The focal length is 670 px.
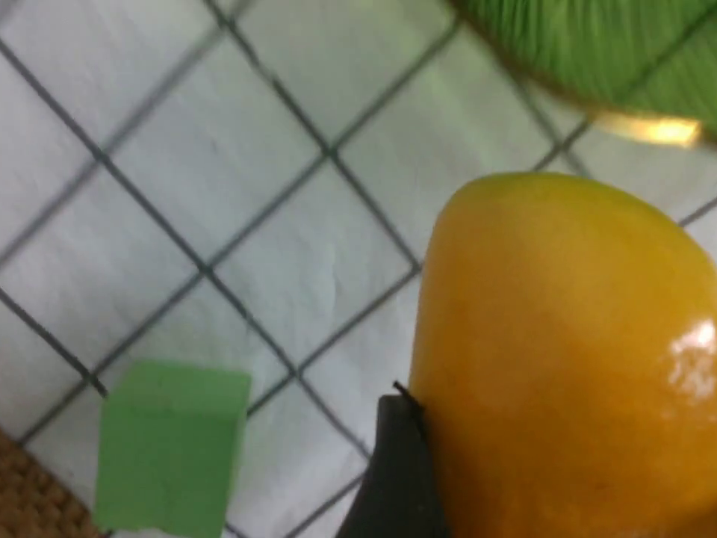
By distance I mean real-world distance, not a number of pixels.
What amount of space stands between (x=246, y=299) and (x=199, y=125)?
0.173 feet

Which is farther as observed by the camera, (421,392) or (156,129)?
(156,129)

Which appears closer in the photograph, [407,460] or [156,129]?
[407,460]

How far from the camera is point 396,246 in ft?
0.657

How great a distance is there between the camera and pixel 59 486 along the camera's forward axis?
21.1 cm

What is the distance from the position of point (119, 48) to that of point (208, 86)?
2.6 cm

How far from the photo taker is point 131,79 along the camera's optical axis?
0.610ft

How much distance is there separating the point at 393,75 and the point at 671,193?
87mm

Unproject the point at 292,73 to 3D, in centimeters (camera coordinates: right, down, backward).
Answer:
(-1.8, -5.4, -18.8)

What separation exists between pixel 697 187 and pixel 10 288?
20.2cm

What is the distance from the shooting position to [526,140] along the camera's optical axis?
0.630 ft

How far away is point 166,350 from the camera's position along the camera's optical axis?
0.204 m

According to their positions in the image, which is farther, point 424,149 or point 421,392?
point 424,149

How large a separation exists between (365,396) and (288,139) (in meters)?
0.084

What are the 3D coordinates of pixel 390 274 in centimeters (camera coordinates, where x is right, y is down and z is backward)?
(0.9, 0.2, -20.3)

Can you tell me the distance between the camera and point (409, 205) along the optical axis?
197 mm

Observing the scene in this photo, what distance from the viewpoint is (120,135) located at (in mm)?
190

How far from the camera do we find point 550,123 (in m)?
0.191

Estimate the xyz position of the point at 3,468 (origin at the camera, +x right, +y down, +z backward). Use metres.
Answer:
(-0.109, 0.061, -0.202)

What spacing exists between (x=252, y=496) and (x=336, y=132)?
0.122 m

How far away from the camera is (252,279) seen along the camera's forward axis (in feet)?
0.660
